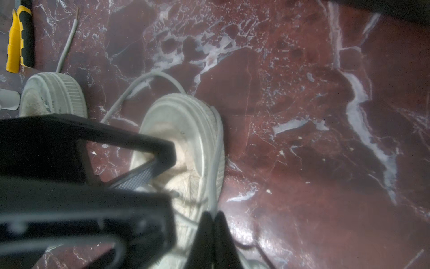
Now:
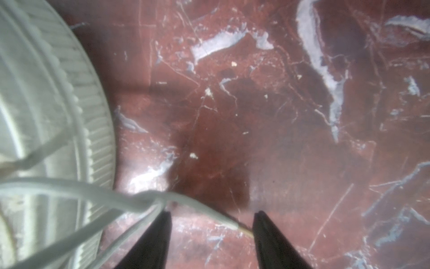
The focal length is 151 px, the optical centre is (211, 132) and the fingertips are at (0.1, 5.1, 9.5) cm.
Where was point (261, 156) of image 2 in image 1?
[320, 202]
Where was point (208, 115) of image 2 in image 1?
[281, 167]
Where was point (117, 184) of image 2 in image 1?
[220, 199]
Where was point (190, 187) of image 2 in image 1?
[264, 213]
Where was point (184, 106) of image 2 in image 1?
[265, 159]
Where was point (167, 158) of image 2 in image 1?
[251, 190]
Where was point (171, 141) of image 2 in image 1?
[255, 179]
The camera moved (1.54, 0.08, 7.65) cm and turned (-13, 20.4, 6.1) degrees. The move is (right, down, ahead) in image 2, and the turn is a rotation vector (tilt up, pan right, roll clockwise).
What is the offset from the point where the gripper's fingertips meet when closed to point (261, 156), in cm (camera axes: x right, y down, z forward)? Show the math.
Match in image 1: (320, 202)
Lens distortion: small
Corrected for the turn = (320, 202) rotated by (13, -20.4, -6.1) degrees = (252, 149)
Parallax in x = 252 - 261 = -9 px, too small to triangulate
Estimated depth ≈ 10.5 cm
Right of the camera ≈ 3.5 cm
Down from the camera ≈ 1.5 cm
Offset = (right, down, depth) - fingertips = (3.5, 1.5, 10.5) - (0.1, 5.1, 9.5) = (3.4, -3.6, 1.0) cm
Would the fingertips close on that exact spot? no
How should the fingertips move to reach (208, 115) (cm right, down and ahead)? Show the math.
Match in image 1: (281, 167)
Lens distortion: small
Corrected for the turn = (281, 167) rotated by (13, -20.4, -6.1) degrees = (223, 126)
Parallax in x = 223 - 208 = 15 px
Pixels from centre = 223 - 211 = 12 px
Depth = (focal length · move right - pixels from centre · move ahead) / parallax = (151 · 1.54 - 12 · 7.65) / 15 = (232.54 - 91.8) / 15 = 140.74 / 15 = 9.4 cm
Right of the camera = (x - centre x) · depth / focal length = (208 - 211) · 9.4 / 151 = -0.2 cm
Down from the camera = (y - centre y) · depth / focal length = (115 - 132) · 9.4 / 151 = -1.1 cm
Offset = (right, down, depth) - fingertips = (-0.2, -1.1, 9.4) - (0.1, 5.1, 9.5) = (-0.3, -6.2, -0.1) cm
Would the fingertips close on that exact spot? no
